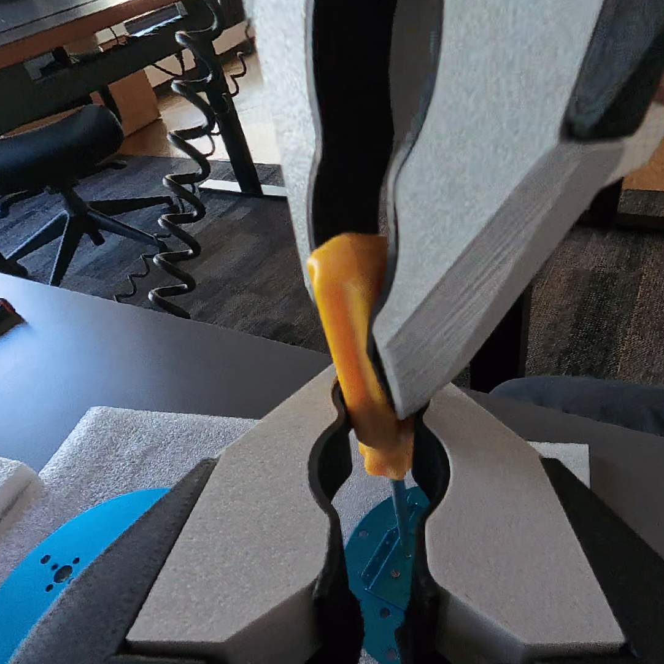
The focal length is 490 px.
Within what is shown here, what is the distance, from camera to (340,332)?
3.68 inches

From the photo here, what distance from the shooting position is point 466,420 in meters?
0.101

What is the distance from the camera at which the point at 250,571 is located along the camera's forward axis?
0.070 meters

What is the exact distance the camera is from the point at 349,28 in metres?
0.087

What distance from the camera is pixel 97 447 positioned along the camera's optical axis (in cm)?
28.2

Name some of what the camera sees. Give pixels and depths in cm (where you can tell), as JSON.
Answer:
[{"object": "small blue bracket", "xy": [383, 553], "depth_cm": 18.9}, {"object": "white foam sheet", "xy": [156, 431], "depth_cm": 28.3}, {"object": "blue disc", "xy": [52, 572], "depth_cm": 22.5}, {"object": "coiled cable", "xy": [188, 202]}, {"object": "blue plate", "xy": [389, 630], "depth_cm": 16.6}]

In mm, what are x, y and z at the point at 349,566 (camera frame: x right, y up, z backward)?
(7, -97, -189)

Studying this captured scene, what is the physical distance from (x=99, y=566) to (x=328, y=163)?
2.95 inches

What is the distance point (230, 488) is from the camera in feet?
0.289

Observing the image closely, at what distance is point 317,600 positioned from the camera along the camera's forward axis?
0.215 feet

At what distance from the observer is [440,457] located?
3.65 inches

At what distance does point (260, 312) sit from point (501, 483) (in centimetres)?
156.3

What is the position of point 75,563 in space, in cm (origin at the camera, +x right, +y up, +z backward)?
(-11.7, -10.9, -22.7)

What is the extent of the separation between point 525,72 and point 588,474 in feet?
0.622
